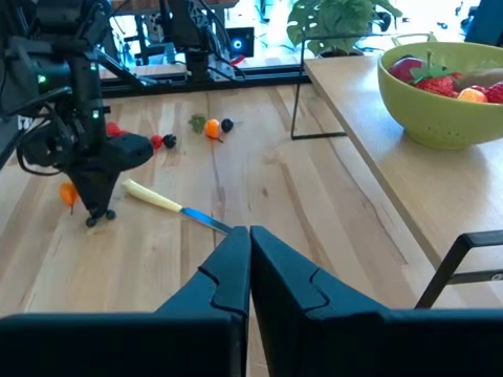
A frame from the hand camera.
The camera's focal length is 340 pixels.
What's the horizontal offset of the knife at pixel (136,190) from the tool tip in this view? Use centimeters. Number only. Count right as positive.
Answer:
-14.0
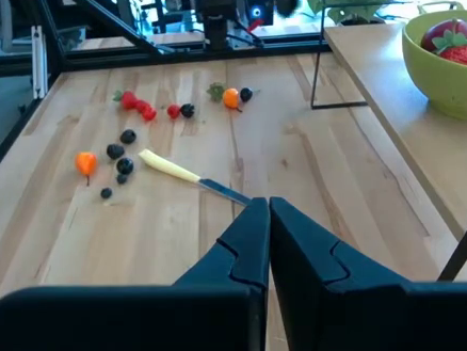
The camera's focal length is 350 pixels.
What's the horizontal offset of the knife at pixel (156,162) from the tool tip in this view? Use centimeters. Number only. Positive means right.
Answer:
-13.7
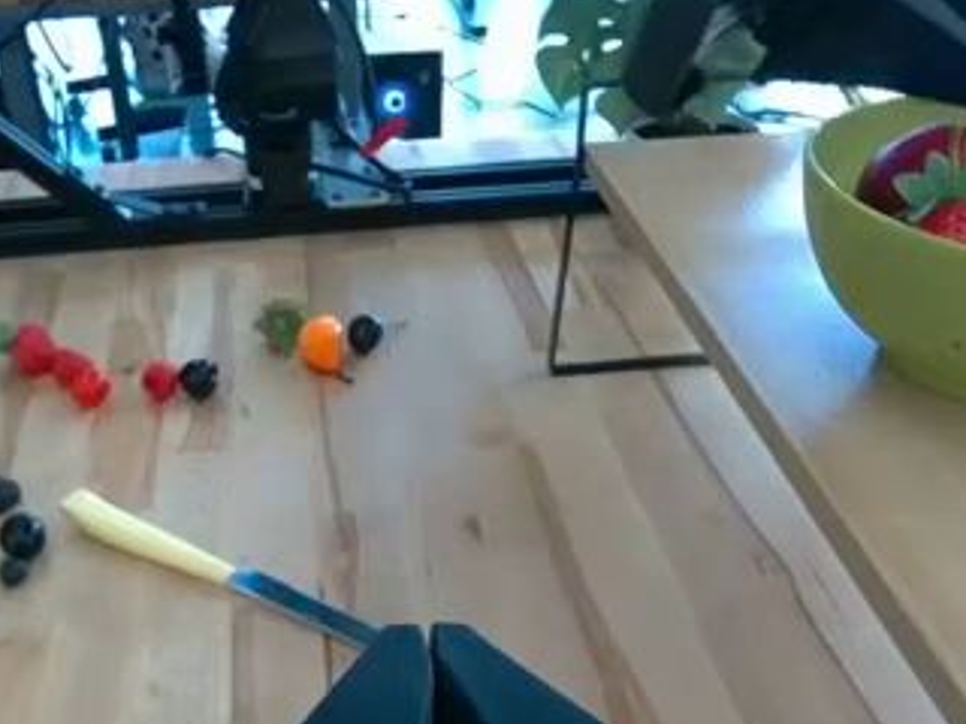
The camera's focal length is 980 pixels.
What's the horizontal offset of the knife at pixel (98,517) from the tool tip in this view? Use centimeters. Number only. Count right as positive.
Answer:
-14.4
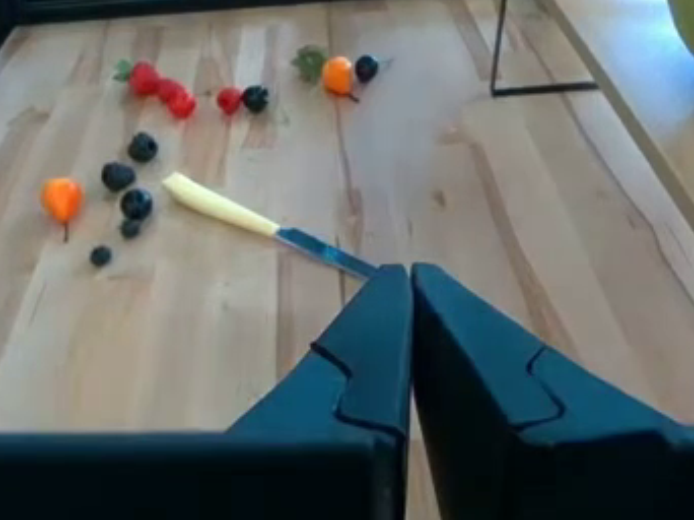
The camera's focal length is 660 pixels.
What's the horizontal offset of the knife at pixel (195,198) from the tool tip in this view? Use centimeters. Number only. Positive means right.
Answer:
-13.7
